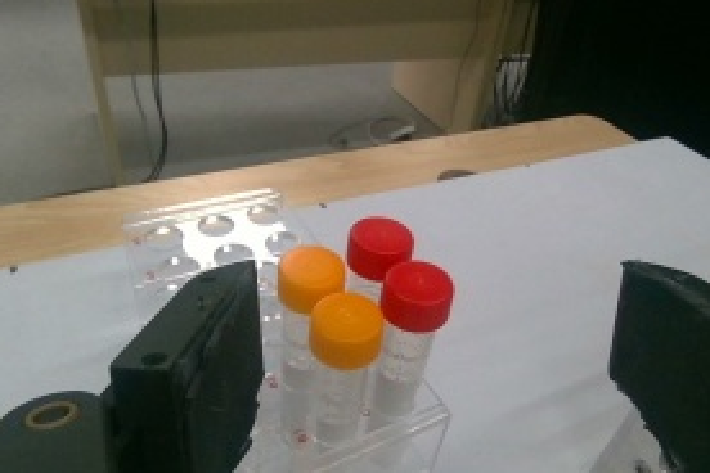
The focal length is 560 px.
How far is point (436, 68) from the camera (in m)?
1.97
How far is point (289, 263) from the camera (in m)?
0.17
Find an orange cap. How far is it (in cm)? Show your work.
Location: (348, 322)
Opposite edges: (345, 294), (345, 368)
Size in the image = 368 - 294 = 74 px
Physical size ≈ 2.1 cm
Depth = focal length · physical size / size in the image = 560 · 2.1 / 74 = 15.9 cm
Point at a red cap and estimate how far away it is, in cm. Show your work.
Location: (415, 291)
Opposite edges: (381, 289), (452, 304)
Size in the image = √((452 - 381)² + (304 - 289)²) = 73 px
Physical size ≈ 2.0 cm
Depth = focal length · physical size / size in the image = 560 · 2.0 / 73 = 15.3 cm
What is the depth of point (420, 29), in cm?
161.2
